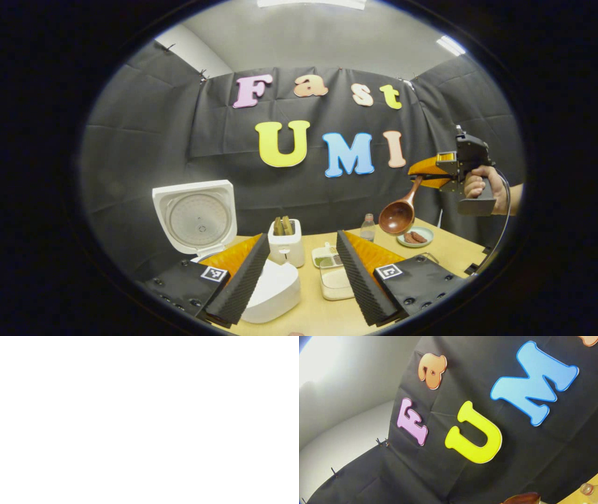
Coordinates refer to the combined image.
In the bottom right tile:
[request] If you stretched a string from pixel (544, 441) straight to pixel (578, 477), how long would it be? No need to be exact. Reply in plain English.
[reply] It's about 276 mm.
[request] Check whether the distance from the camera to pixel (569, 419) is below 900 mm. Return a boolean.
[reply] True
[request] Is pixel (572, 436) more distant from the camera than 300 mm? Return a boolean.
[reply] True
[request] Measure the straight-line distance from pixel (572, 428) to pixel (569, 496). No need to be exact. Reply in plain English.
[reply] Roughly 365 mm.
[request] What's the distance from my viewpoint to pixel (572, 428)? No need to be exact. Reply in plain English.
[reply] Its depth is about 488 mm.
